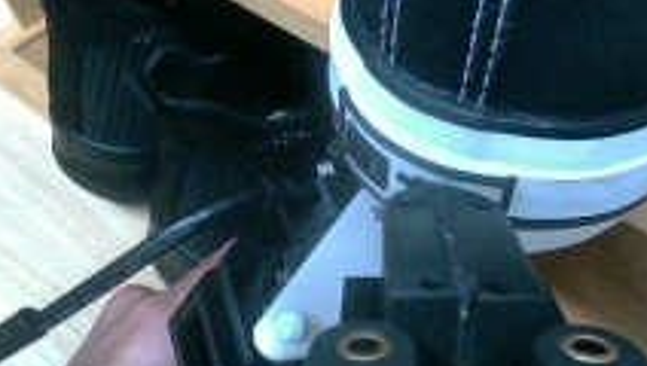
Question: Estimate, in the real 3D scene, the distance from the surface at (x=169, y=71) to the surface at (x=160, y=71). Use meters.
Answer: 0.005 m.

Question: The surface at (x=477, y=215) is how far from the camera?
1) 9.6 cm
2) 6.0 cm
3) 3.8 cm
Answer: 1

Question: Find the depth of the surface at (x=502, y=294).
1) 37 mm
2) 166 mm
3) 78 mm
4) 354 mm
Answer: 3

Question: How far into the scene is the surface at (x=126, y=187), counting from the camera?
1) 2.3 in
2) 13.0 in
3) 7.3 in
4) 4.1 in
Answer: 2

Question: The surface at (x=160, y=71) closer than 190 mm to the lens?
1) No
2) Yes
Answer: 1

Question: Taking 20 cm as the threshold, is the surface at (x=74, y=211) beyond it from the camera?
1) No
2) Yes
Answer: 2

